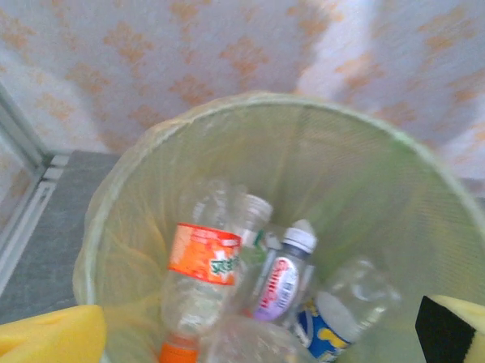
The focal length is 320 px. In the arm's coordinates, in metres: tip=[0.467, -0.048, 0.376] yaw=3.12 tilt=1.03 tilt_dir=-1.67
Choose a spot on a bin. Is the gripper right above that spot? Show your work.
Bin: pixel (268, 101)
Going straight down, the gripper lands at: (235, 359)
Error right in the picture ≈ 0.018 m
Error up in the picture ≈ 0.188 m
Picture right, in the arm's axes = (cos(yaw), sin(yaw)) = (cos(3.12), sin(3.12)) = (-1.000, 0.022)
Picture up, in the arm's axes = (-sin(yaw), cos(yaw)) = (-0.022, -1.000)
Move = error right × picture right + error up × picture up = 0.018 × (-1.000, 0.022) + 0.188 × (-0.022, -1.000) = (-0.022, -0.188) m
Target = tip + move = (0.467, -0.048) + (-0.022, -0.188) = (0.445, -0.236) m
Distance to move = √((-0.022)² + (-0.188)²) = 0.189 m
Lined up (within 0.02 m)? 0.189 ≥ 0.02, so no
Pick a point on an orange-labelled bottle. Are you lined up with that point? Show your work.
Orange-labelled bottle: pixel (203, 255)
Going straight down, the gripper lands at: (235, 359)
Error right in the picture ≈ -0.027 m
Error up in the picture ≈ 0.074 m
Picture right, in the arm's axes = (cos(yaw), sin(yaw)) = (cos(3.12), sin(3.12)) = (-1.000, 0.022)
Picture up, in the arm's axes = (-sin(yaw), cos(yaw)) = (-0.022, -1.000)
Move = error right × picture right + error up × picture up = -0.027 × (-1.000, 0.022) + 0.074 × (-0.022, -1.000) = (0.025, -0.075) m
Target = tip + move = (0.467, -0.048) + (0.025, -0.075) = (0.492, -0.123) m
Distance to move = √(0.025² + (-0.075)²) = 0.079 m
Lined up (within 0.02 m)? 0.079 ≥ 0.02, so no
